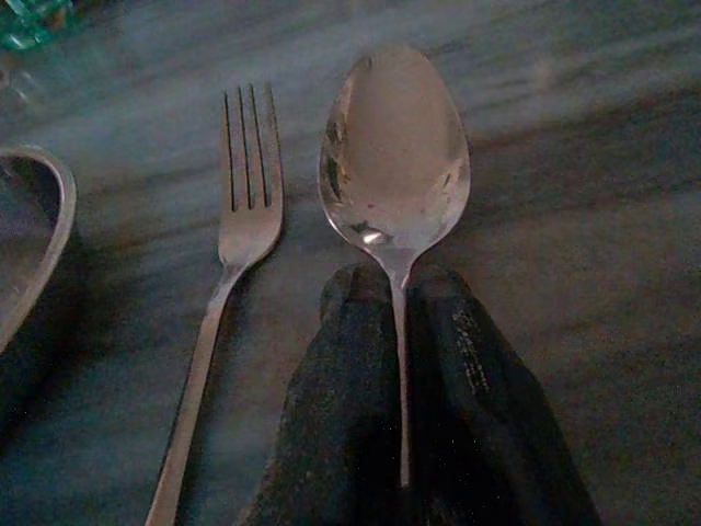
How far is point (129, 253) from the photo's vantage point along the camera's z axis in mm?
152

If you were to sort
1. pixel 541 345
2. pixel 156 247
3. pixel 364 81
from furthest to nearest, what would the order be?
pixel 156 247
pixel 364 81
pixel 541 345

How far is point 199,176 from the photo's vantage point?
16.8 cm

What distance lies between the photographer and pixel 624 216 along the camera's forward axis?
11.2 centimetres

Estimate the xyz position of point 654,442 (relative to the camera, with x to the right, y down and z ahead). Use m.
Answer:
(0.056, 0.035, 0.082)

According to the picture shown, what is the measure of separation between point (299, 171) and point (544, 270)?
85mm

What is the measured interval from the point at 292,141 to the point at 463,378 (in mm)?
122

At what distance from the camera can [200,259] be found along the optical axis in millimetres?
140

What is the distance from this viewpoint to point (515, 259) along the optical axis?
11.3 centimetres

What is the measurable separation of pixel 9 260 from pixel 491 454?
18.1cm

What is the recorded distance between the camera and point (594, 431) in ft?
0.280

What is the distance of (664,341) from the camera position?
3.63 inches

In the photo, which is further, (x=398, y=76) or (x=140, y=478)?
(x=398, y=76)

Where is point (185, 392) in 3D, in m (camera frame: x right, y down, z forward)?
(-0.040, 0.034, 0.107)

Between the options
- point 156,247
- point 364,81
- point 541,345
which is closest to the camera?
point 541,345

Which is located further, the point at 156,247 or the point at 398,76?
the point at 156,247

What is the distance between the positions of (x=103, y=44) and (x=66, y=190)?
0.845ft

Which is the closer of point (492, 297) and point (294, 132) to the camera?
point (492, 297)

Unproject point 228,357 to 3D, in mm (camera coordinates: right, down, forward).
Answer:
(-32, 26, 113)

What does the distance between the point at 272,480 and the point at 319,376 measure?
1.5 cm

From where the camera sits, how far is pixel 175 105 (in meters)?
0.219

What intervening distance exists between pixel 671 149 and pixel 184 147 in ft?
0.567

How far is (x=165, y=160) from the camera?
185mm
